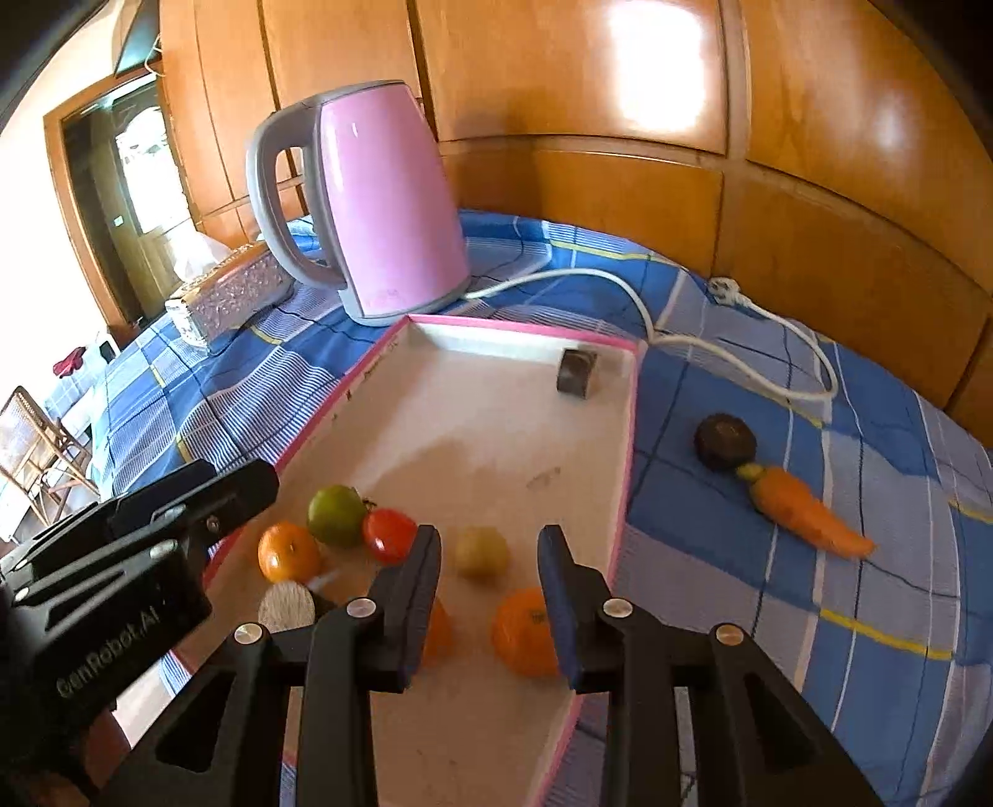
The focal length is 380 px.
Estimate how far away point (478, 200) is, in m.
0.452
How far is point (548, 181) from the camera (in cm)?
38.5
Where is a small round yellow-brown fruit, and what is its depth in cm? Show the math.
Location: (481, 556)
Endpoints: (453, 553), (509, 553)
Span in the image = 509 - 453 = 56 px
Actual span ≈ 2.6 cm
Depth = focal length × actual span / span in the image = 380 × 2.6 / 56 = 17.6 cm
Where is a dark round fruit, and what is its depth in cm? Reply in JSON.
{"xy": [722, 441], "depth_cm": 20.5}
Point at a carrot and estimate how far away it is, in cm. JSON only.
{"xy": [781, 497], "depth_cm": 16.9}
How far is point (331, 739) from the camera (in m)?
0.041
